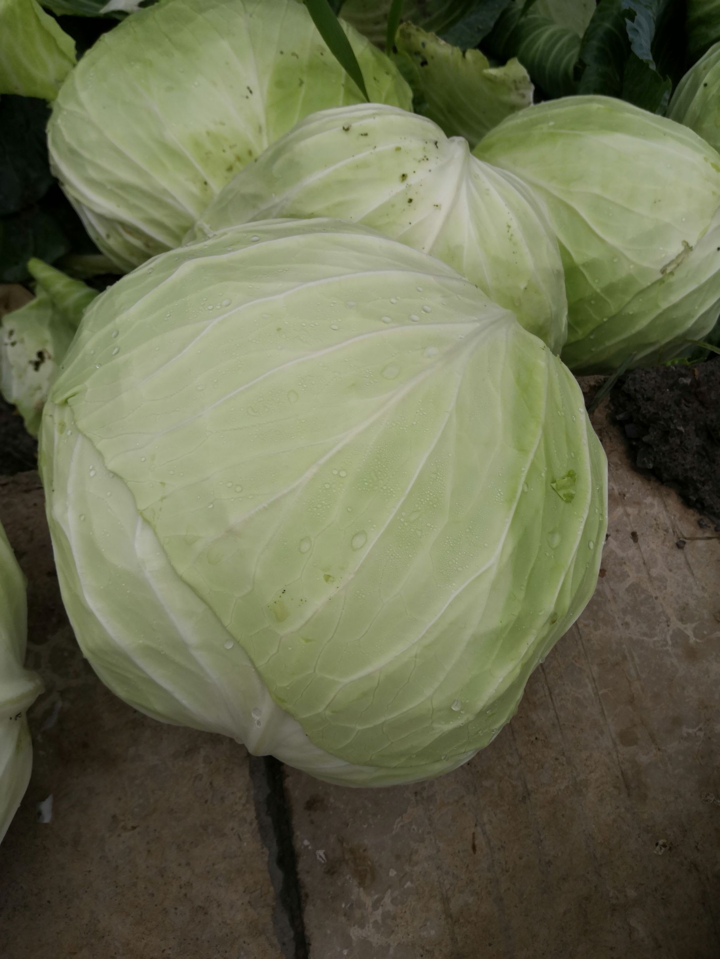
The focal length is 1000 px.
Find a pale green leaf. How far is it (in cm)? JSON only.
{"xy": [461, 84], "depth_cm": 56.6}
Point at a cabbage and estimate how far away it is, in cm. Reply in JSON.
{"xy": [321, 500], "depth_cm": 38.2}
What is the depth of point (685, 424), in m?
0.569
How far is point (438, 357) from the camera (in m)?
0.402
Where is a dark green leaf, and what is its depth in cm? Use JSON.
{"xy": [537, 49], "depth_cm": 63.7}
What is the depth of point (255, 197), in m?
0.468
